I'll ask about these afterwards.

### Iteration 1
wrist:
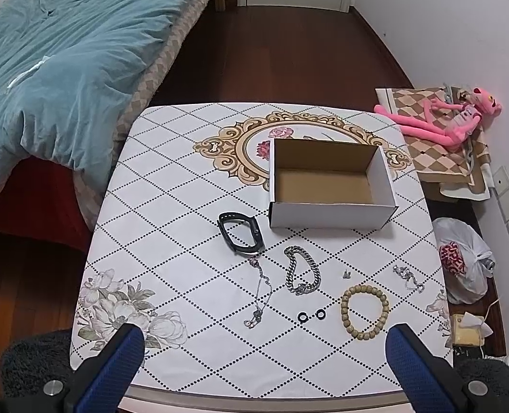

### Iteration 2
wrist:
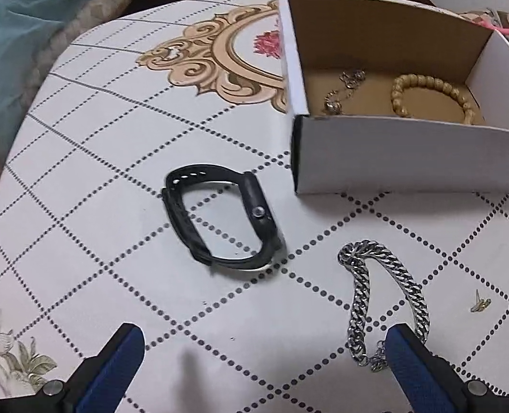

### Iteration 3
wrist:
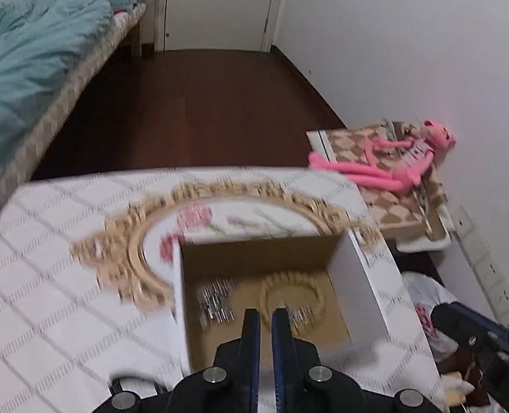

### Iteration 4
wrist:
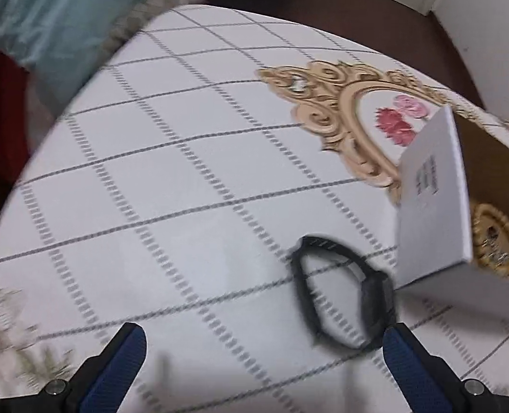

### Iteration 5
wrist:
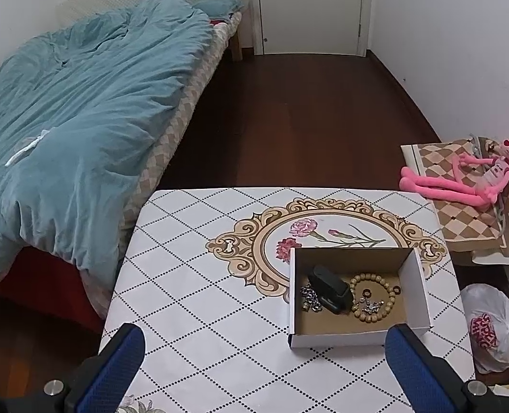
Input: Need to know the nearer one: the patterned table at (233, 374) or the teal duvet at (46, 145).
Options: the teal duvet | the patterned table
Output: the patterned table
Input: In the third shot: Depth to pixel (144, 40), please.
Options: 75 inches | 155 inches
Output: 75 inches
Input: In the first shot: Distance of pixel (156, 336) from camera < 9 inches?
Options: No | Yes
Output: No
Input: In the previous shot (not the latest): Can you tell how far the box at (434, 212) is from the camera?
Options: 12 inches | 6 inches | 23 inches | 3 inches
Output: 6 inches
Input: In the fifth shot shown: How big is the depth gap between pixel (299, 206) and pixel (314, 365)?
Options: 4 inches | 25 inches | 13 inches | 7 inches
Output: 7 inches
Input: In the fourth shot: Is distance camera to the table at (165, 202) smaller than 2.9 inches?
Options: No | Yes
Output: No
